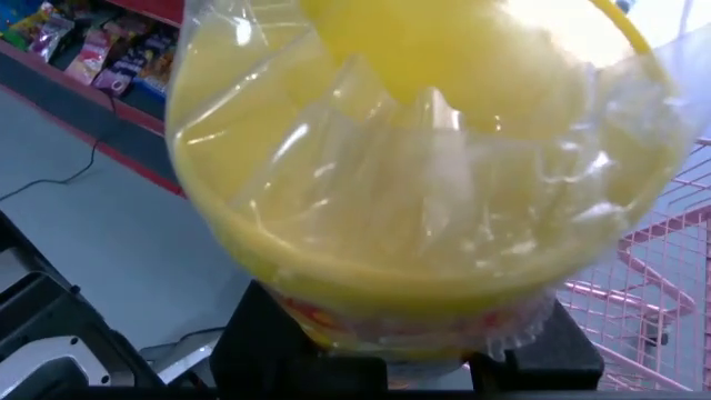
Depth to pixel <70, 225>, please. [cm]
139

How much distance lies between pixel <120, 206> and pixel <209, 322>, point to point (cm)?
60

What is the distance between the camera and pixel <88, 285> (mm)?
1275

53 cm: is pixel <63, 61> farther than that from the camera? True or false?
True.

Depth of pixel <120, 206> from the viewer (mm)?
1384

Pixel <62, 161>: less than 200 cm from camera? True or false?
True.

